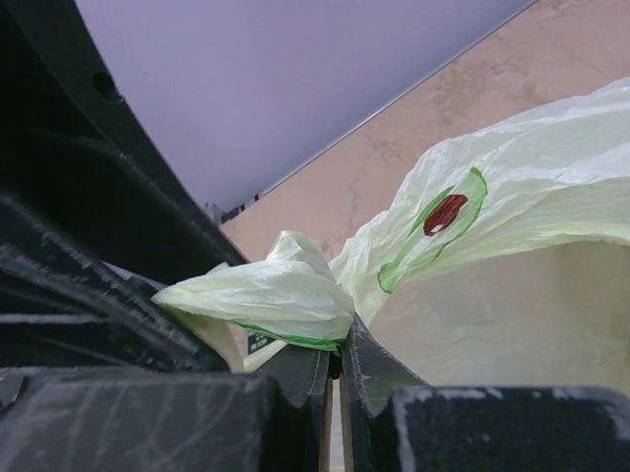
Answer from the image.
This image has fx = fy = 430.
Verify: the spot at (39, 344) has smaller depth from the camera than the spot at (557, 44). yep
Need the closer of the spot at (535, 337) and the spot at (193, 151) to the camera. the spot at (535, 337)
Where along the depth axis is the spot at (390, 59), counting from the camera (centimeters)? 64.6 cm
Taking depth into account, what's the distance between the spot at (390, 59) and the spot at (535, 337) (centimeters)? 48.4 cm
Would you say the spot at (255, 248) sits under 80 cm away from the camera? yep
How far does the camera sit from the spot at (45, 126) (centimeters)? 12.7 cm
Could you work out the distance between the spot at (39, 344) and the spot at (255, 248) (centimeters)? 47.0 cm
